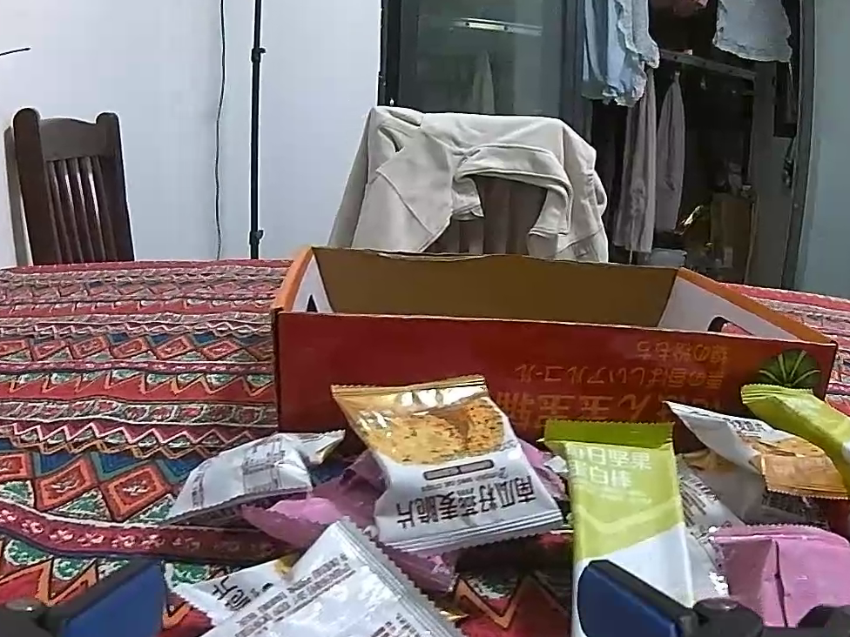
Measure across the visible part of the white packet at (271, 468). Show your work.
Actual size ≈ 7.4 cm
Edge pixels: (173, 502), (334, 448)
Size in pixels = √((334 − 173)² + (502 − 448)²) = 170 px
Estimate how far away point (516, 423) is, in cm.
33.0
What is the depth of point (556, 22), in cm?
190.9
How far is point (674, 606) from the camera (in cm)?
10.3
